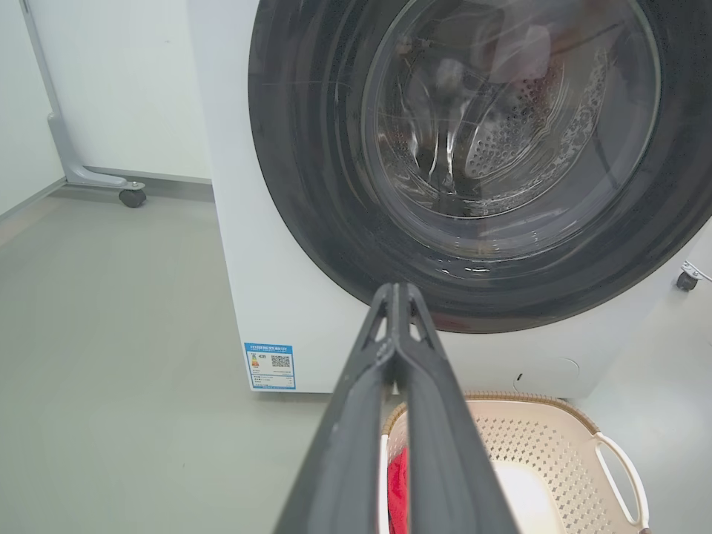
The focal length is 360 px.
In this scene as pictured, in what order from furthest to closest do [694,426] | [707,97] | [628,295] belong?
1. [694,426]
2. [628,295]
3. [707,97]

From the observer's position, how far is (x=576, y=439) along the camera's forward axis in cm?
44.4

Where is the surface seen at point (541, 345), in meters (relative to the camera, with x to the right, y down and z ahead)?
(0.281, 0.120, 0.519)

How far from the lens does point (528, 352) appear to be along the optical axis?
0.529 meters

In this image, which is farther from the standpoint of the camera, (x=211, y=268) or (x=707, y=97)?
(x=211, y=268)

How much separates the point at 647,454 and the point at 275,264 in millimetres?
714

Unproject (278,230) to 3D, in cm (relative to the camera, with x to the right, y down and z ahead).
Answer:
(-8.9, -4.2, 43.7)

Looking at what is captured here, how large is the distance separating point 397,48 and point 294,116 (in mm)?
110

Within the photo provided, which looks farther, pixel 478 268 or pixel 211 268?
pixel 211 268

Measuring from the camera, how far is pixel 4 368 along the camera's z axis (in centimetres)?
59.2

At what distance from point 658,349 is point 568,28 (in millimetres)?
833

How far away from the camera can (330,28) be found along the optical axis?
299 millimetres

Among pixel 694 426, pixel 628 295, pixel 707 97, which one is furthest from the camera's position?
pixel 694 426

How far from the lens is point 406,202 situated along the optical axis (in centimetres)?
42.9

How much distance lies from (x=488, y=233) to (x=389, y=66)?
219 mm

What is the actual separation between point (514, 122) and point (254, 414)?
0.544m

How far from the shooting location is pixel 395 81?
349mm

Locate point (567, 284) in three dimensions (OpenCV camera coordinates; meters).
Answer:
(0.260, 0.021, 0.419)

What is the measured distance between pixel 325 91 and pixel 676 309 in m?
1.150

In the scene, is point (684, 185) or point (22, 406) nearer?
point (684, 185)

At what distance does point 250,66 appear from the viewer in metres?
0.325

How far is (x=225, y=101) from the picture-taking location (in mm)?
358

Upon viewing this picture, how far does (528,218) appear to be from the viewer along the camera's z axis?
432mm
